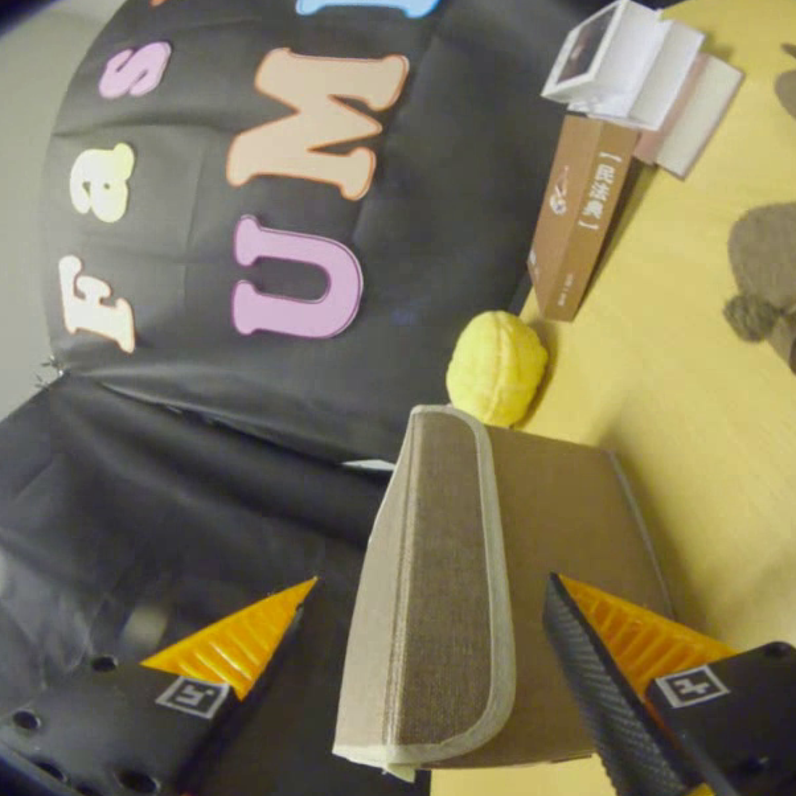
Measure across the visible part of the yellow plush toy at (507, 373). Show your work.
Actual size ≈ 12.0 cm
Opposite edges: (455, 347), (537, 388)
Apparent size = √((537 - 455)² + (388 - 347)²) = 92 px
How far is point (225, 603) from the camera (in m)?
0.670
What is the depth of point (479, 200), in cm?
72.8
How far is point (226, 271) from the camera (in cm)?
84.2
